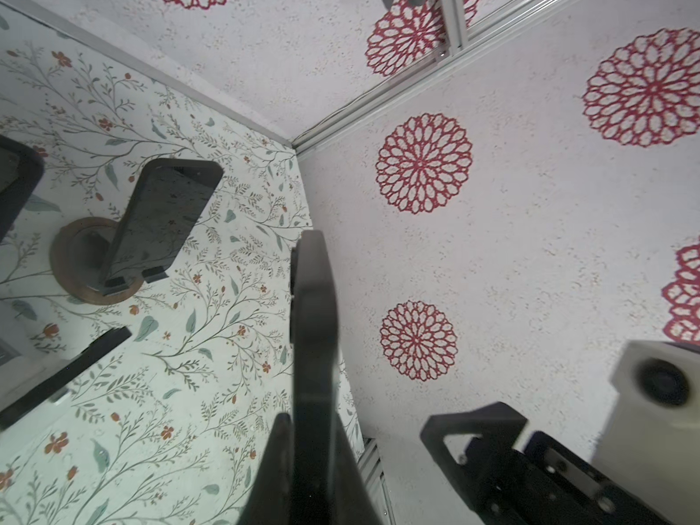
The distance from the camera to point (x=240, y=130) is 0.574 m.
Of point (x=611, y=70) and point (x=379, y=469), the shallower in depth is point (x=611, y=70).
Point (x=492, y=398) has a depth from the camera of 0.648 m.
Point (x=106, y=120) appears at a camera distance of 0.333 m.
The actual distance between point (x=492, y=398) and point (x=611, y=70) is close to 0.585 m.
